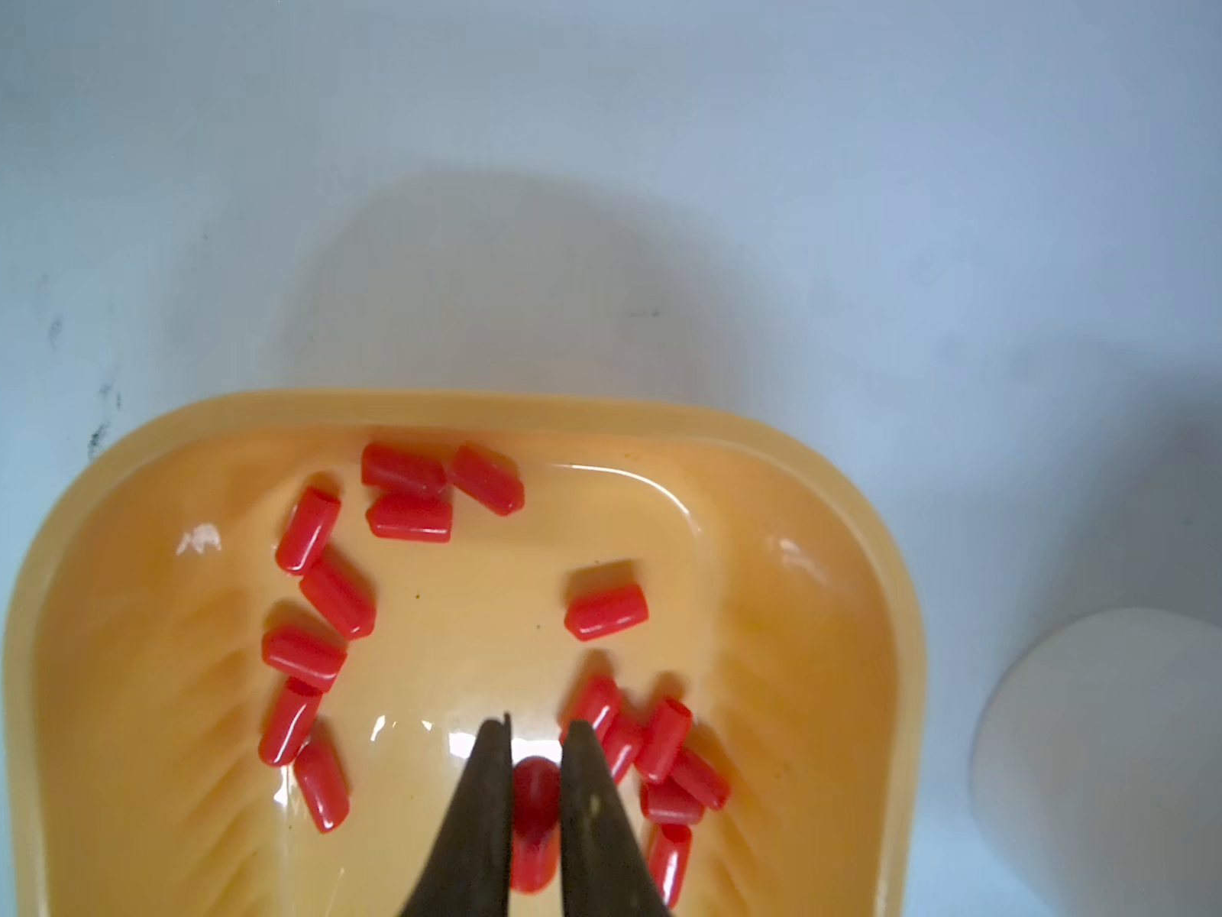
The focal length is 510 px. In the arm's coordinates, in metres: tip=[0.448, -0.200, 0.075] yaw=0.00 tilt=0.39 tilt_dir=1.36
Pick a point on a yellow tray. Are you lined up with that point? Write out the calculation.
Yellow tray: at (68, 556)
Going straight down, the gripper lands at: (521, 614)
Error right in the picture ≈ -0.082 m
Error up in the picture ≈ 0.035 m
Picture right, in the arm's axes = (cos(yaw), sin(yaw)) = (cos(0.00), sin(0.00)) = (1.000, 0.000)
Picture up, in the arm's axes = (-sin(yaw), cos(yaw)) = (0.000, 1.000)
Move = error right × picture right + error up × picture up = -0.082 × (1.000, 0.000) + 0.035 × (0.000, 1.000) = (-0.082, 0.035) m
Target = tip + move = (0.448, -0.200) + (-0.082, 0.035) = (0.366, -0.165) m
Length of the move = √((-0.082)² + 0.035²) = 0.089 m
Lined up (within 0.02 m)? 0.089 ≥ 0.02, so no
